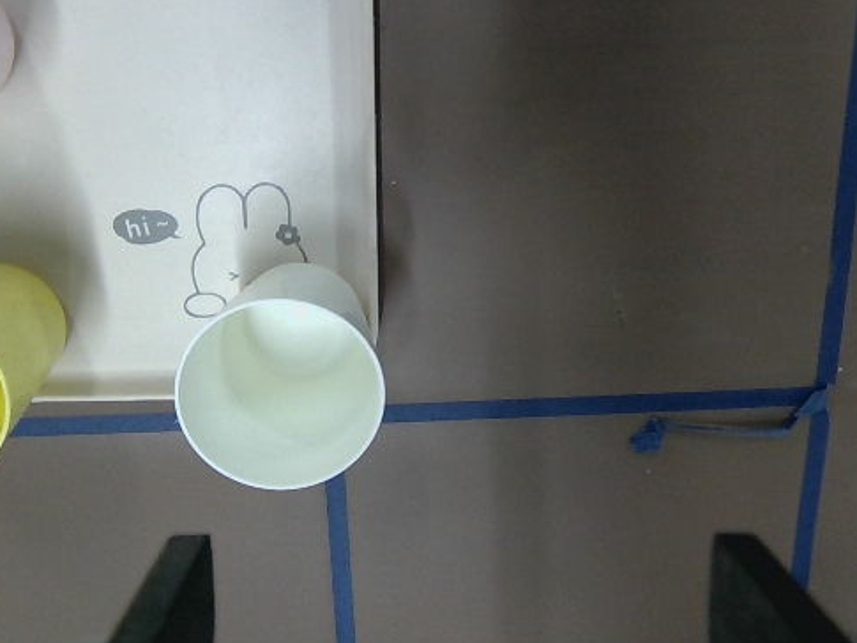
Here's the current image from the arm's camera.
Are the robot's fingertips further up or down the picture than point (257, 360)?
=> down
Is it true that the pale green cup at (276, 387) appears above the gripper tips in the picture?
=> yes
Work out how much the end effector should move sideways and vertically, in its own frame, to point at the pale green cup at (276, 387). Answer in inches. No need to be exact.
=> left by 3 inches, down by 1 inch
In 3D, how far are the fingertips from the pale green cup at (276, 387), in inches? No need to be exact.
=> 9 inches
